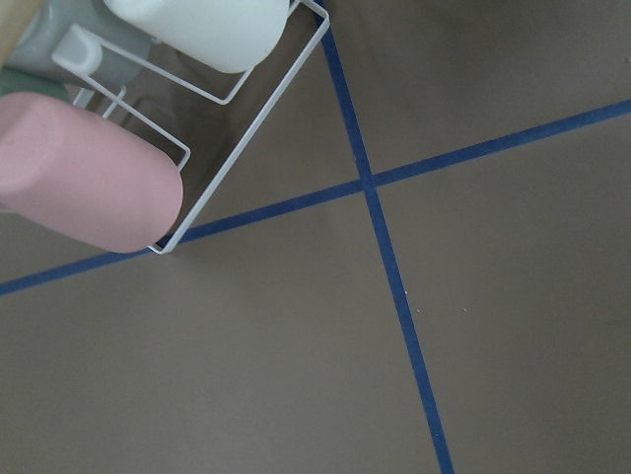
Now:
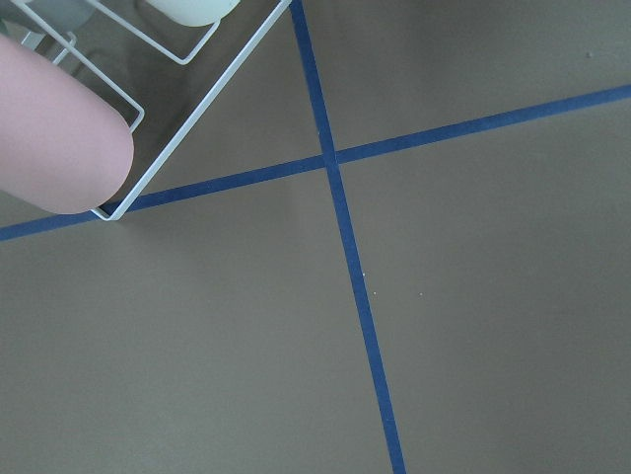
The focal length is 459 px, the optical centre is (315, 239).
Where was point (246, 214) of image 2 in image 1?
[290, 241]
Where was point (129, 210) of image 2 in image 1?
[180, 243]
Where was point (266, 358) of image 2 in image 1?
[315, 380]
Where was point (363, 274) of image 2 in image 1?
[406, 293]
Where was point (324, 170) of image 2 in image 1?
[362, 194]
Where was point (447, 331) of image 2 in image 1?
[495, 348]
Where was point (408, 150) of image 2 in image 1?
[445, 169]
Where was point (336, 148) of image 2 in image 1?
[373, 172]
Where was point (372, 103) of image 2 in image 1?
[406, 126]
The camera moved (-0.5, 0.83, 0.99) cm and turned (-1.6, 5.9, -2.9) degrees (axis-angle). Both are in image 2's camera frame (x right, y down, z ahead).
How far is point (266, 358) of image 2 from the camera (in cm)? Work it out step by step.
In image 1: (315, 380)
Lens distortion: small
With the camera's turn undone = (315, 380) rotated by (1.6, -5.9, 2.9) degrees = (261, 366)
Disparity in y = 366 - 358 = 8 px, too small to triangulate
Depth ~ 35.4 cm
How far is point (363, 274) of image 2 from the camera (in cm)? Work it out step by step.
In image 1: (406, 293)
Lens distortion: small
With the camera's turn undone = (406, 293) rotated by (1.6, -5.9, 2.9) degrees = (355, 283)
Disparity in y = 283 - 274 = 9 px, too small to triangulate
Depth ~ 35.0 cm
